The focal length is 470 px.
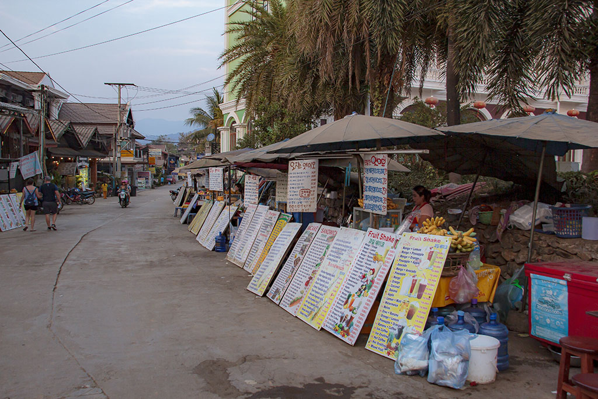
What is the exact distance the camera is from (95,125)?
4447 centimetres

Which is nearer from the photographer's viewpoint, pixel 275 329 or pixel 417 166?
pixel 275 329

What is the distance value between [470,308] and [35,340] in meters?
4.79

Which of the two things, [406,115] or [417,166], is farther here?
[406,115]

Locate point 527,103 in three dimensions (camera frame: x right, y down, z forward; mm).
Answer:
(4086, -1722, 8430)

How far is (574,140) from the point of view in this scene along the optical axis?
5137 mm

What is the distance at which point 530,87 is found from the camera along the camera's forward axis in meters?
8.83

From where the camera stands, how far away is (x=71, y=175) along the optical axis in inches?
1325

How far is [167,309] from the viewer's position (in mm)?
6555

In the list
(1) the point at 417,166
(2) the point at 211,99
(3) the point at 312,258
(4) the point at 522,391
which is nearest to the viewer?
(4) the point at 522,391

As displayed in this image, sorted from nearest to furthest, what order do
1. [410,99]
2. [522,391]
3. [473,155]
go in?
[522,391] → [473,155] → [410,99]

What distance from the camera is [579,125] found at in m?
5.57

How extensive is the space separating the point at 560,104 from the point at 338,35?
14.7m

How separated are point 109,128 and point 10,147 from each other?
23.6 metres

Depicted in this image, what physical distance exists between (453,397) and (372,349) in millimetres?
1113

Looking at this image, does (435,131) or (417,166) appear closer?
(435,131)

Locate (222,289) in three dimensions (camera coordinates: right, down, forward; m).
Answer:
(-1.27, 1.48, 7.77)

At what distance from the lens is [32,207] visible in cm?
1484

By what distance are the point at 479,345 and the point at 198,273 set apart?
6.01 meters

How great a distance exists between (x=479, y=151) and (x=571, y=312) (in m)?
3.56

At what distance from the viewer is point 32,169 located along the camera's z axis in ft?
64.2

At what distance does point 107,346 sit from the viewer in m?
5.12

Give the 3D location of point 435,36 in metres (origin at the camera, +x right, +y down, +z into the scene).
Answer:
(3.53, -4.20, 12.16)
